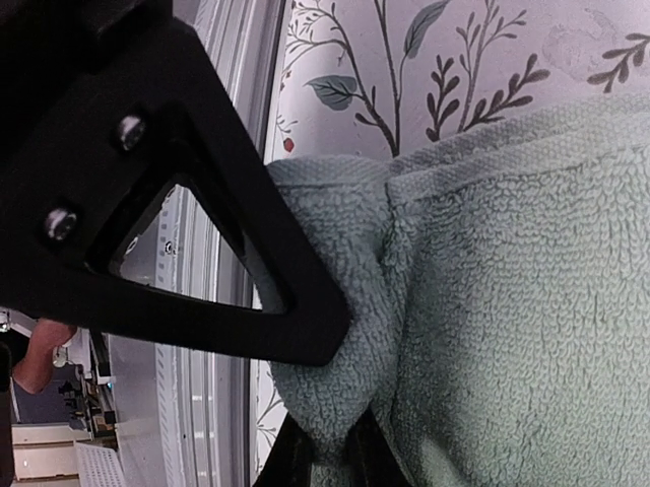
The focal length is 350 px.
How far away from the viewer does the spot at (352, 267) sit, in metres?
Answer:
0.084m, roughly.
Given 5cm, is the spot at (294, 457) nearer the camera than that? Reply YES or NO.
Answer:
NO
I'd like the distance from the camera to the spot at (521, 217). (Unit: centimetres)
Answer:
That's 7.1cm.
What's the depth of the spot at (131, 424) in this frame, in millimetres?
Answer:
Estimated at 418mm.
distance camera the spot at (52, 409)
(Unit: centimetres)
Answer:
Roughly 231.9cm from the viewpoint.
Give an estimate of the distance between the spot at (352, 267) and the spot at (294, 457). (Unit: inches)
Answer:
Roughly 1.8in.
